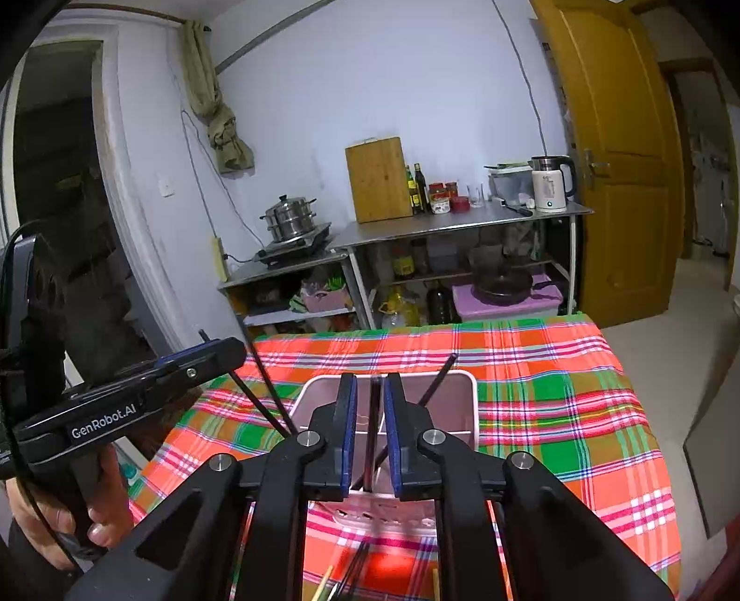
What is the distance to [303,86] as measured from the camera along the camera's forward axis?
1.27 m

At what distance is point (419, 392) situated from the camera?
230mm

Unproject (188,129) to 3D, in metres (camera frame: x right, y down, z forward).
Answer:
(-0.981, -0.942, 1.124)

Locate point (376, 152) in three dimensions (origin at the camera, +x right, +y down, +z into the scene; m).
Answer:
(0.036, -0.786, 1.378)

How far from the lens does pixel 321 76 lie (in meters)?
1.23

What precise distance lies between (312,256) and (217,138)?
0.97 meters

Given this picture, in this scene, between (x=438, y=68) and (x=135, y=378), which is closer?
(x=135, y=378)

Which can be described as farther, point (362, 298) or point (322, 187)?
point (322, 187)

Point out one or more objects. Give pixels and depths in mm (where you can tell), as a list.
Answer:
- holder (459, 398): 219 mm
- dark chopstick (373, 417)

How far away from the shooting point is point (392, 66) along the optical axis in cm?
116.5

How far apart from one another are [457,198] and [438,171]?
0.623 feet

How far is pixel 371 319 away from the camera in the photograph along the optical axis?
4.532ft

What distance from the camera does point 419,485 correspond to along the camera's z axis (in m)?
0.06

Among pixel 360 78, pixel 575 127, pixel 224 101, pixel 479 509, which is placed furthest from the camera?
pixel 224 101

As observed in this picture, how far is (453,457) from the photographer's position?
6.8 centimetres

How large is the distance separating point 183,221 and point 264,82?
3.178 ft

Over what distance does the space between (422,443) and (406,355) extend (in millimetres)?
410

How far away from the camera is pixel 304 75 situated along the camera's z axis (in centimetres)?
123.8
